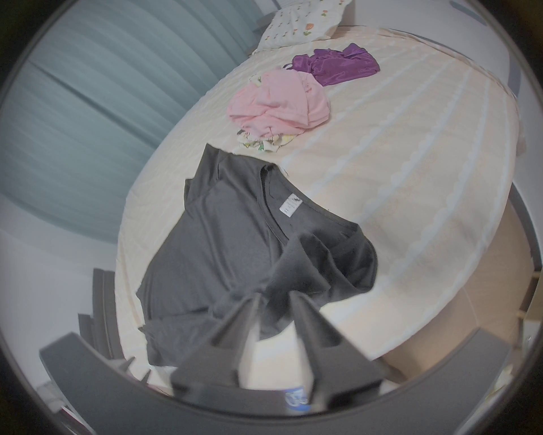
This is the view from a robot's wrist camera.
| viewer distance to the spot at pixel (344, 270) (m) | 0.153 |
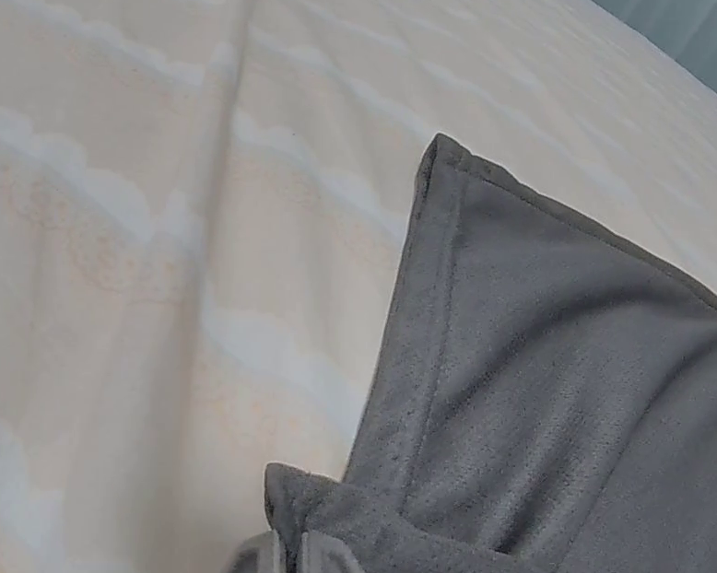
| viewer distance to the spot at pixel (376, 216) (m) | 0.174 |
